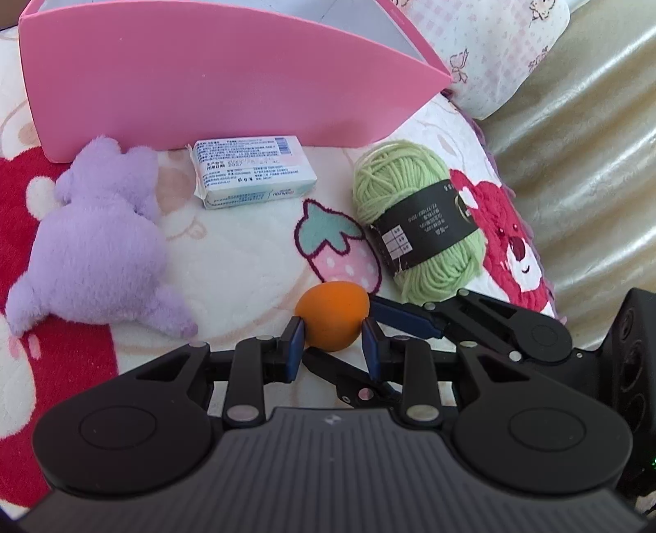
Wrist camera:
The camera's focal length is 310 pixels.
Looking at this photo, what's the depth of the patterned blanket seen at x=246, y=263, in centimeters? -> 17.9
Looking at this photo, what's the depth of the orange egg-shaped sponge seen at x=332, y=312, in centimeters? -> 14.5
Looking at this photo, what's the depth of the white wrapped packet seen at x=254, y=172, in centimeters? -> 18.5
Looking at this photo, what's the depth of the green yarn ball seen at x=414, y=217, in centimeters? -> 19.4
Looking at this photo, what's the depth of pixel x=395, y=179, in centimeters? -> 19.7
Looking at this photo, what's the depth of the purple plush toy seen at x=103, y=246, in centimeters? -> 10.8
